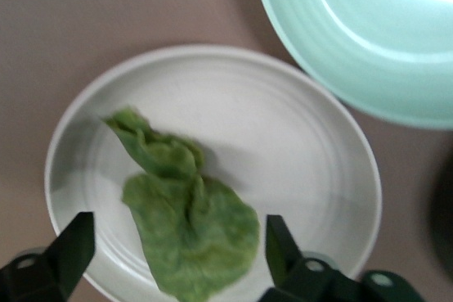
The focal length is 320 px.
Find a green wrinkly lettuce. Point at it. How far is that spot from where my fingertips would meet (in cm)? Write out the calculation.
Where the fingertips would meet: at (180, 232), depth ≈ 16.4 cm
Green wrinkly lettuce: at (199, 231), depth ≈ 18.2 cm
Ahead = object depth − fingertip depth = 18.2 − 16.4 = 1.8 cm
Right of the fingertips ≈ 1.0 cm
Down from the fingertips ≈ 0.6 cm
Total distance = √(ahead² + right² + down²) = √(1.8² + 1.0² + 0.6²) = 2.1 cm
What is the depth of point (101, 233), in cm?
21.5
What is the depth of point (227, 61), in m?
0.165
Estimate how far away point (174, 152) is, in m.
0.180
